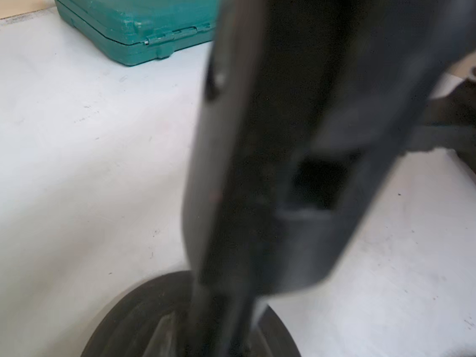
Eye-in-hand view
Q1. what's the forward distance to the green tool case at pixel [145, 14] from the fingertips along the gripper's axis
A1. Around 29.0 cm forward.

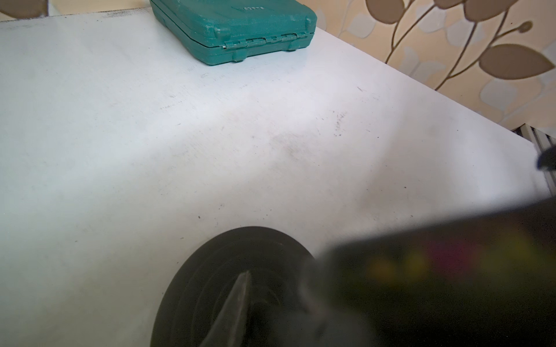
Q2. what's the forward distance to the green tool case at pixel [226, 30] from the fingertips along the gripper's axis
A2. Around 25.4 cm forward.

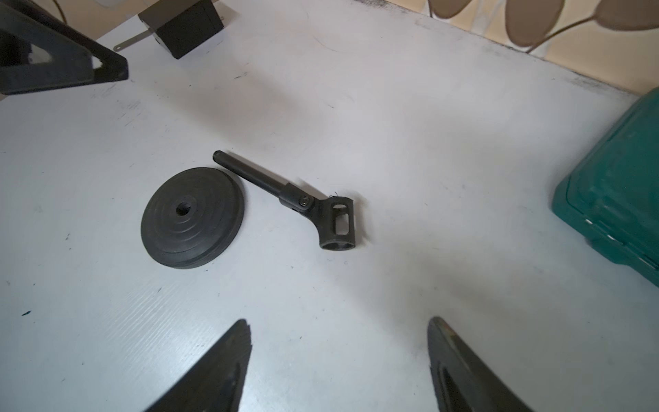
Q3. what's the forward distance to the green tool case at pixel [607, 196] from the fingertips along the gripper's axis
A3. Around 11.0 cm forward.

